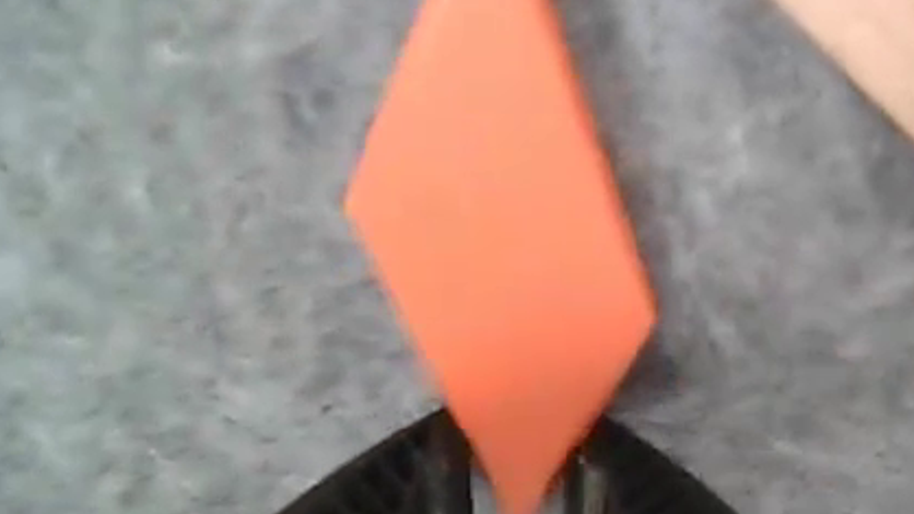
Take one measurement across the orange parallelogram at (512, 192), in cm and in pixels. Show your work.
Actual span ≈ 2.6 cm
Edges: (366, 244), (607, 160)
Span in the image = √((607 − 366)² + (244 − 160)²) = 255 px
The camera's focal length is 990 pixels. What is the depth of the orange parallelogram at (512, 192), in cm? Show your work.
Distance from the camera = focal length × actual span / span in the image = 990 × 2.6 / 255 = 10.1 cm
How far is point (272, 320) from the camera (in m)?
0.113
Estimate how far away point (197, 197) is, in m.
0.106
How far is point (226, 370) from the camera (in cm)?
11.7
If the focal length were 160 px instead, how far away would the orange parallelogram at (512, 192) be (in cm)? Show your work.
Distance from the camera = focal length × actual span / span in the image = 160 × 2.6 / 255 = 1.6 cm
